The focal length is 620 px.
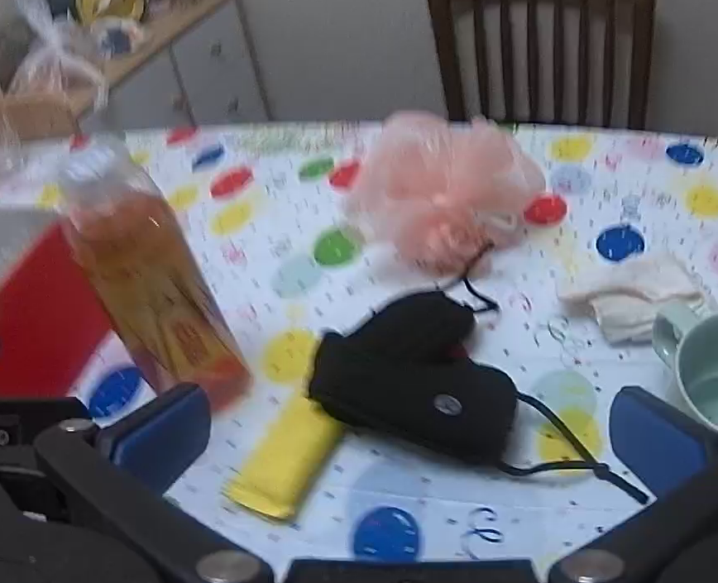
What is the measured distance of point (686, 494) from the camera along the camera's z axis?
0.241 feet

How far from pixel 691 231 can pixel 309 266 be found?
0.989 ft

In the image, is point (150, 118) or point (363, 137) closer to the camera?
point (363, 137)

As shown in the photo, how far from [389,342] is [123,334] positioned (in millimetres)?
158

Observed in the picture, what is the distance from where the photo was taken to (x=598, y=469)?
303mm

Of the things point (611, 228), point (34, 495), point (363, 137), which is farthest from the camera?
point (363, 137)

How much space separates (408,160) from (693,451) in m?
0.349

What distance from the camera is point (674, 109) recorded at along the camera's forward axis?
44.73 inches

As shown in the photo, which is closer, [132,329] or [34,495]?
[34,495]

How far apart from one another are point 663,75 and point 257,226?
3.203ft

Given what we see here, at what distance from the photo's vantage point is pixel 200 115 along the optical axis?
113.2 centimetres

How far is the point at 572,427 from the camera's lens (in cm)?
33.3

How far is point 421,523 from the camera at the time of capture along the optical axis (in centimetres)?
31.0

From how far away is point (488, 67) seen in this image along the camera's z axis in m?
1.185

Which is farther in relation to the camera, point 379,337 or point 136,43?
point 136,43

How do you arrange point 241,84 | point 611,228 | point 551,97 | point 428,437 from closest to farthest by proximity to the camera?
point 428,437
point 611,228
point 551,97
point 241,84

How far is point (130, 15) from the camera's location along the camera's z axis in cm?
108.1

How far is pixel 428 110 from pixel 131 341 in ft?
3.585

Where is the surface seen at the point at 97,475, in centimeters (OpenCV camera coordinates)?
(-3.9, 2.7, 8.3)

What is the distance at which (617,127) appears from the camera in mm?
1135

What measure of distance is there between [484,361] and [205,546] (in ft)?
1.084

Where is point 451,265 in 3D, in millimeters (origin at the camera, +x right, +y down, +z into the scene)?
(66, -18, 440)

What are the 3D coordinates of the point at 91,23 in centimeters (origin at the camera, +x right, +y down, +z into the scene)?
(-50.4, -47.9, 98.4)
